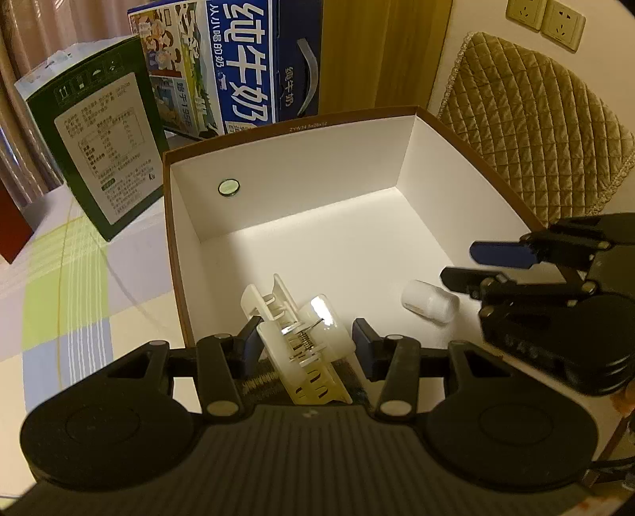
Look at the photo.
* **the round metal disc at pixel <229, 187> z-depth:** 25.2 centimetres
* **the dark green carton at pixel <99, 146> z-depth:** 22.3 centimetres
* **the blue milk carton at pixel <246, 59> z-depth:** 25.4 centimetres
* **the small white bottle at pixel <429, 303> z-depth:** 22.8 centimetres
